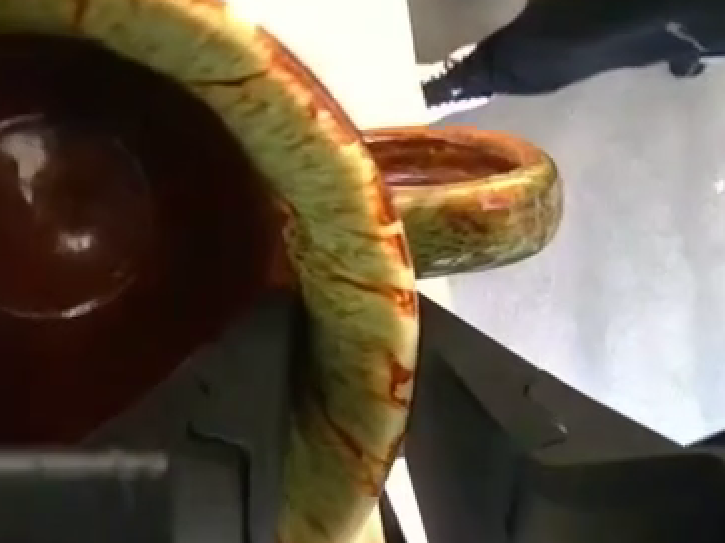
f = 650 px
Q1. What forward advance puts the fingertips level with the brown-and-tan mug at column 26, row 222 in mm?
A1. 38 mm

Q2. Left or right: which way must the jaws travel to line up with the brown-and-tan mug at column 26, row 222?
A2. left

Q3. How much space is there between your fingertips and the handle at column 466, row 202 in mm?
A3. 28 mm

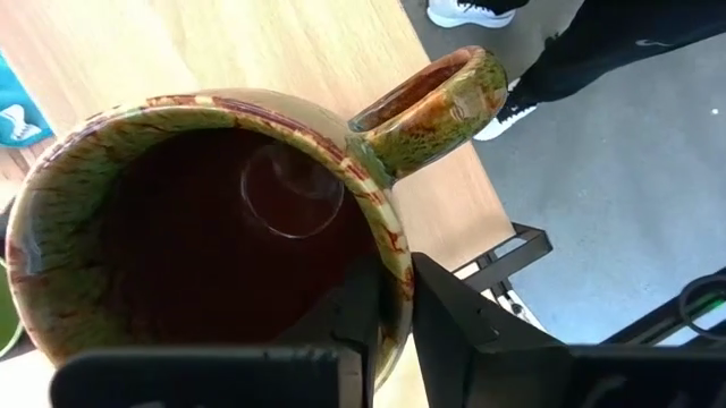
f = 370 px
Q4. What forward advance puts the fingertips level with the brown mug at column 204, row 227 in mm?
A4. 35 mm

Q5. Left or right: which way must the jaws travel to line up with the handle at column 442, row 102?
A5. right

